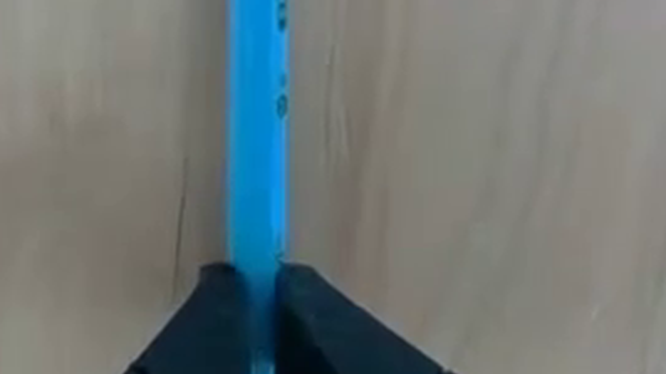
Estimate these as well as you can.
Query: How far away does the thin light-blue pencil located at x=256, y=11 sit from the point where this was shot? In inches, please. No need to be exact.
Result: 4 in.
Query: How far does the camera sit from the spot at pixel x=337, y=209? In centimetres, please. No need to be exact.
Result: 11 cm.
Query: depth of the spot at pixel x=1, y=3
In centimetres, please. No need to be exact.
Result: 9 cm.
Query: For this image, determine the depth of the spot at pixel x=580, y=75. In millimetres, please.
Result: 109 mm.
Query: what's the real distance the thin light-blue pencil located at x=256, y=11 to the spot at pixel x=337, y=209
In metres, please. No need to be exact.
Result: 0.03 m.
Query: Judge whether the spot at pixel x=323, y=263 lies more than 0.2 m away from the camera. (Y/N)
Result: N.
